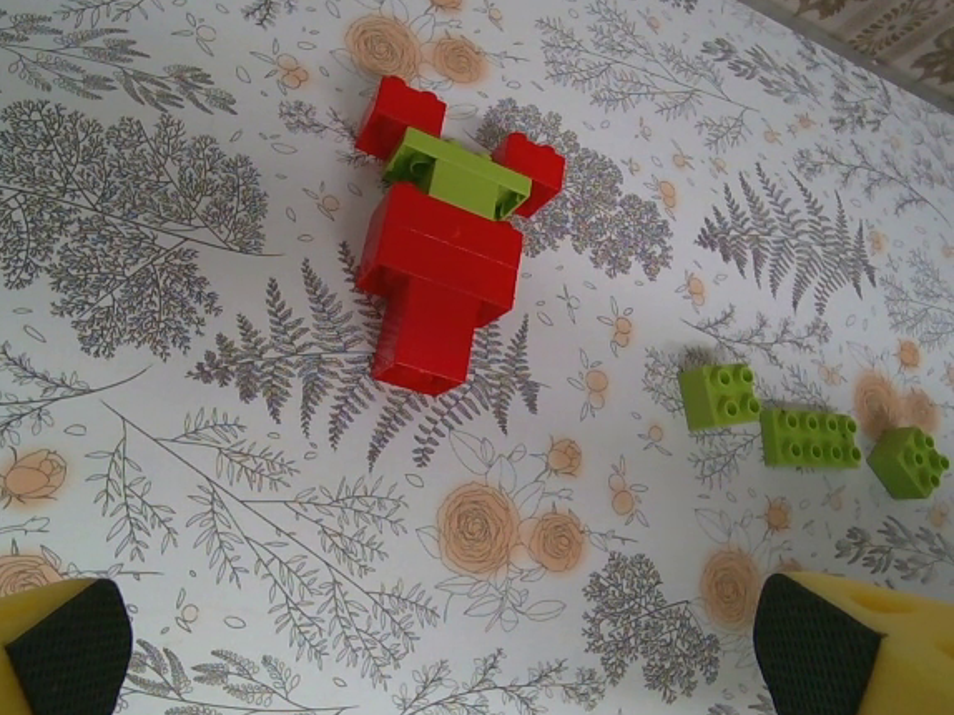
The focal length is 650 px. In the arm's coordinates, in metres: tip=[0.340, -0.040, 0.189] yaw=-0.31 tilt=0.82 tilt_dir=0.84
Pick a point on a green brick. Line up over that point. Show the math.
Green brick: at (718, 399)
Going straight down, the gripper lands at: (261, 575)
Offset right in the image ≈ 0.223 m
Offset up in the image ≈ 0.080 m
Image right, in the arm's axes = (cos(yaw), sin(yaw)) = (cos(-0.31), sin(-0.31)) = (0.952, -0.305)
Image up, in the arm's axes = (-sin(yaw), cos(yaw)) = (0.305, 0.952)
Move = offset right · image right + offset up · image up = 0.223 · (0.952, -0.305) + 0.080 · (0.305, 0.952) = (0.237, 0.008) m
New position = tip + move = (0.340, -0.040) + (0.237, 0.008) = (0.577, -0.032) m
Length of the move = √(0.237² + 0.008²) = 0.237 m
Lined up before moving (within 0.02 m)? 0.237 ≥ 0.02, so no
